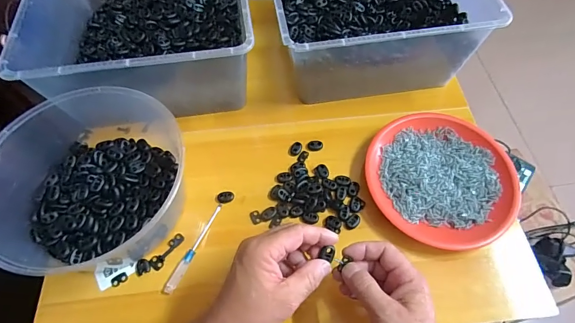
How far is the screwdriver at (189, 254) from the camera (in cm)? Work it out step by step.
Edges: (221, 204), (165, 294)
Actual size across the line of sight ≈ 13.2 cm
Size in the image = √((221 - 165)² + (294 - 204)²) = 106 px
Focal length ≈ 360 px
Distance from the camera = focal length · actual size / size in the image = 360 · 13.2 / 106 = 44.8 cm
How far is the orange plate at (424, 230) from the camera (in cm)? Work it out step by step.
Edges: (365, 181), (519, 181)
Actual size across the line of sight ≈ 20.5 cm
Size in the image = 519 - 365 = 154 px
Distance from the camera = focal length · actual size / size in the image = 360 · 20.5 / 154 = 47.9 cm
